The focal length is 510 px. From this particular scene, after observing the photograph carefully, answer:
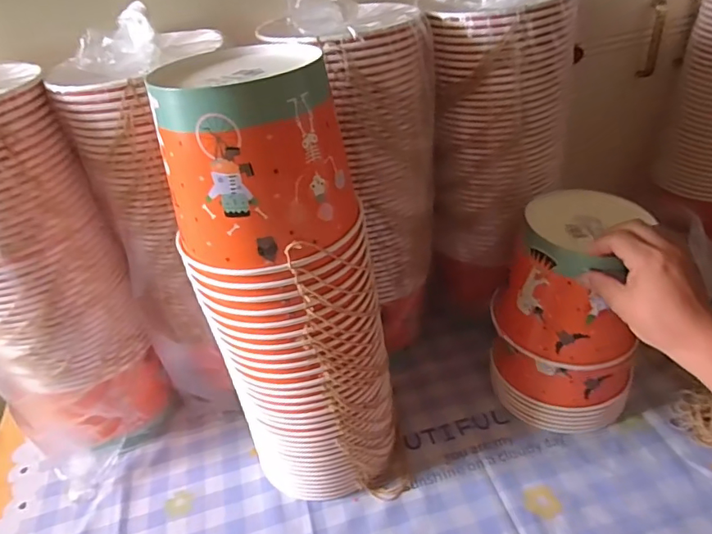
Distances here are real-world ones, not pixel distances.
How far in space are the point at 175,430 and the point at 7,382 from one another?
8.35 inches

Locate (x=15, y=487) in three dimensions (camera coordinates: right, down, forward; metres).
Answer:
(-0.423, 0.274, 0.631)

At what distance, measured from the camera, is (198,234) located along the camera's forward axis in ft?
1.283

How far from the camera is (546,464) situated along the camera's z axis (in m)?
0.574

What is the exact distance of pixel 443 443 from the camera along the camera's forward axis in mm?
610

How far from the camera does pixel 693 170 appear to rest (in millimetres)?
741

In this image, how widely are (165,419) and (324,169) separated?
0.460 m

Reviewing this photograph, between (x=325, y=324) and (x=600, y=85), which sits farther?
(x=600, y=85)

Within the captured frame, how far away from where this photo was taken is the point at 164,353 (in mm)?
608

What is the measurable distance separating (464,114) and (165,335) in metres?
0.416

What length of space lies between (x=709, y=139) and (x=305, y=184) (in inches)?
25.22

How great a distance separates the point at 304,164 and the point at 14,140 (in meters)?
0.266

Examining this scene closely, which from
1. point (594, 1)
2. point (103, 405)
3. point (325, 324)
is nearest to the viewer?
point (325, 324)

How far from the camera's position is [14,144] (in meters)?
0.435

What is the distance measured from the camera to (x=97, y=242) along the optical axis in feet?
1.720

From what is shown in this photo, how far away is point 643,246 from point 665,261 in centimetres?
2.1

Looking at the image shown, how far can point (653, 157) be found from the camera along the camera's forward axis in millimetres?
767

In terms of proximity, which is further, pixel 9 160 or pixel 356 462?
pixel 356 462

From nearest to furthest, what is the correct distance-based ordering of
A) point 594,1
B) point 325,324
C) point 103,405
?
point 325,324, point 103,405, point 594,1

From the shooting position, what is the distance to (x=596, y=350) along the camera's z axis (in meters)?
0.529

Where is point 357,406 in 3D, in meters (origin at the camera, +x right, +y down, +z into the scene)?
(0.002, 0.138, 0.503)

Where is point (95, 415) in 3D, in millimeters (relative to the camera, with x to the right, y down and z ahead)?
(-305, 174, 594)

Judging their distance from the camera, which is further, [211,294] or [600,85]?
[600,85]
